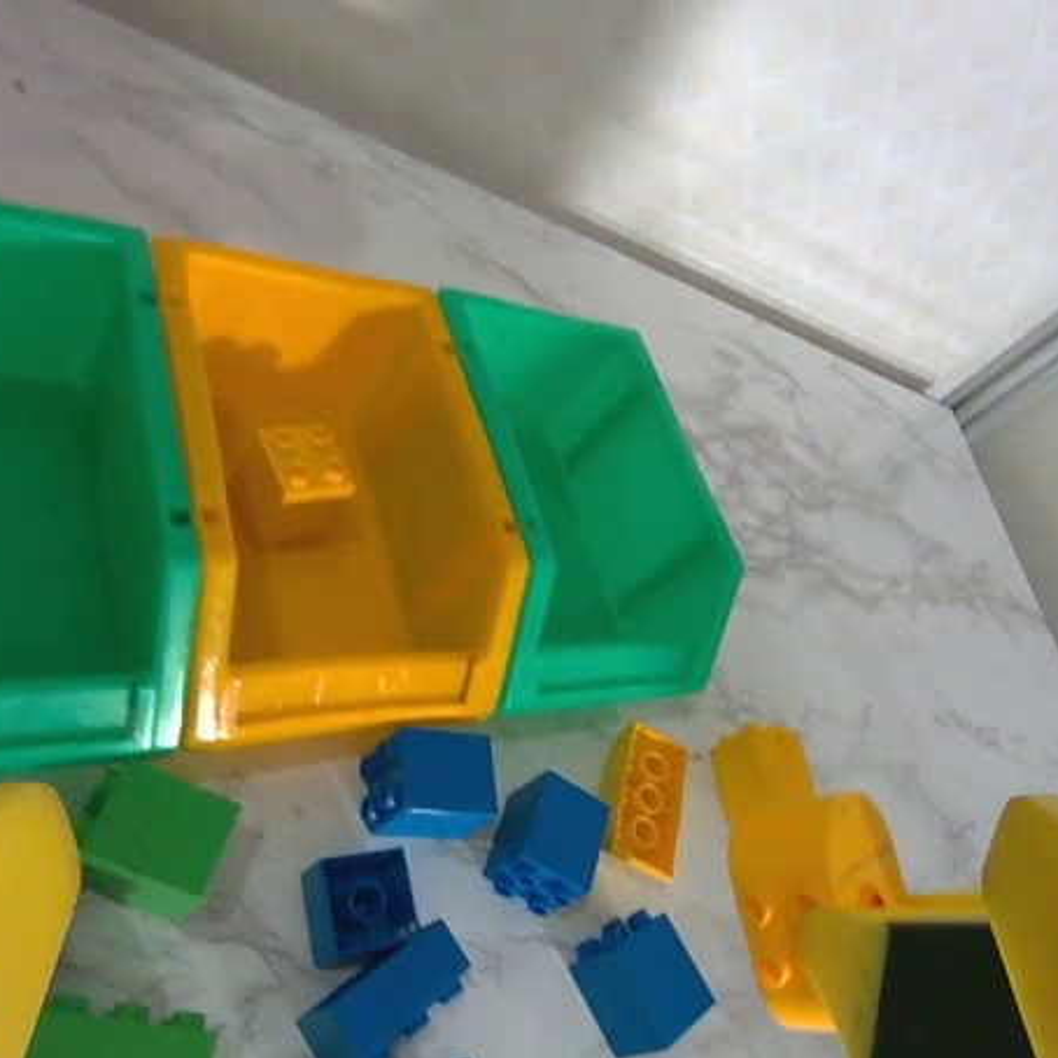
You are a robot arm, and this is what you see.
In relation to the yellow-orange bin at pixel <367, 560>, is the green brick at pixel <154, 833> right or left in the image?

left

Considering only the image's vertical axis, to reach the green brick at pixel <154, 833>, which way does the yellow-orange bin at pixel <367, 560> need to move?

down

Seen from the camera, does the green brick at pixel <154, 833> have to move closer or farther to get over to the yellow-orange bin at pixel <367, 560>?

farther

